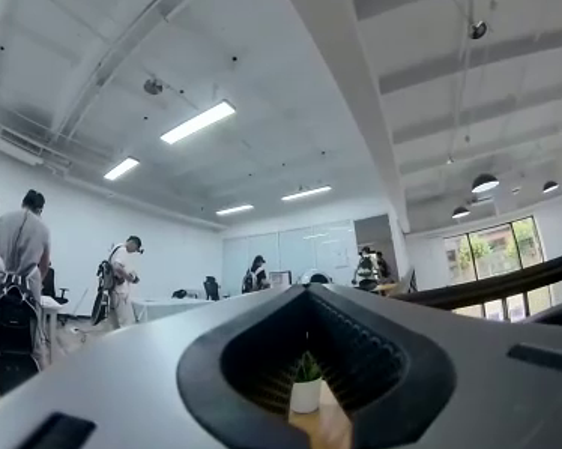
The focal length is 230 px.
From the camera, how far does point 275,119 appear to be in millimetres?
3678

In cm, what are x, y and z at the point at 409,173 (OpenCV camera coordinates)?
(343.6, -128.0, 536.9)

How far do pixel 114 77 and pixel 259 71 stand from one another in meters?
2.13

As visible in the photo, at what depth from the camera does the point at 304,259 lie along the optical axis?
604.0 centimetres

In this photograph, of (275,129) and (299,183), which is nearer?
(275,129)

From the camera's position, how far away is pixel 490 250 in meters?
5.34

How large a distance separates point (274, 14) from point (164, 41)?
137.8cm

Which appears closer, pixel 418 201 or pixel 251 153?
pixel 251 153

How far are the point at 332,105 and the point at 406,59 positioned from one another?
1383 mm

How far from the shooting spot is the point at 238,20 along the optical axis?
6.136 ft

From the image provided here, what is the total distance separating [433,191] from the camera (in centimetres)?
620.8

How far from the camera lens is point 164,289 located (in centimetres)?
581.6

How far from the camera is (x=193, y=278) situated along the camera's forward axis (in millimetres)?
6563

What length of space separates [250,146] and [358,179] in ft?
9.90

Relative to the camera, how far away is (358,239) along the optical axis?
18.070ft

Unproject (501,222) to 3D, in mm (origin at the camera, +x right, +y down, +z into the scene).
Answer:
(6638, 282, 5159)

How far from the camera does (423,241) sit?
649.0 centimetres

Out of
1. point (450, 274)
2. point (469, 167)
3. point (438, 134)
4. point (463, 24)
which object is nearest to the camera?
point (463, 24)

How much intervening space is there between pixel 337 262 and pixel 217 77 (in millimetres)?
4801

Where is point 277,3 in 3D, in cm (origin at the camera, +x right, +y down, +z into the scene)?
(-10.4, -227.4, 168.1)

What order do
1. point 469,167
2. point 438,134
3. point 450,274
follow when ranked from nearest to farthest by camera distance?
point 438,134 < point 469,167 < point 450,274

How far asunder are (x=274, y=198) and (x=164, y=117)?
3.89 meters

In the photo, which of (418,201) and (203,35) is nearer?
(203,35)
